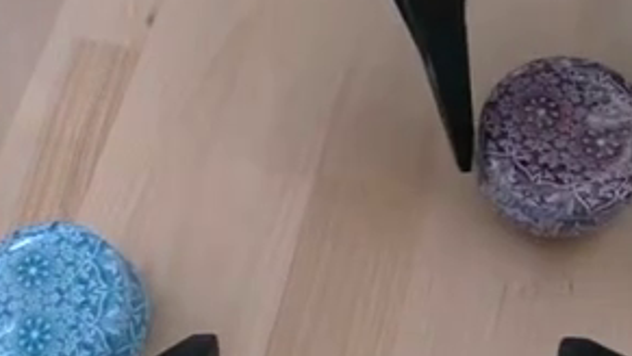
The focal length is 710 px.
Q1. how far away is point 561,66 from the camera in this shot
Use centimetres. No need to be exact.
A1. 25 centimetres

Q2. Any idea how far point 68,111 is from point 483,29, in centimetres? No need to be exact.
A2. 19 centimetres

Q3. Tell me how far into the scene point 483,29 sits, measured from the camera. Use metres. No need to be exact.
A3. 0.31 metres

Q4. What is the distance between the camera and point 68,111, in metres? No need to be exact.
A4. 0.32 metres

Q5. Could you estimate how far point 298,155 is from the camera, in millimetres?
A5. 295 millimetres

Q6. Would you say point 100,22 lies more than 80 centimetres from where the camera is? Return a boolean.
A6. false

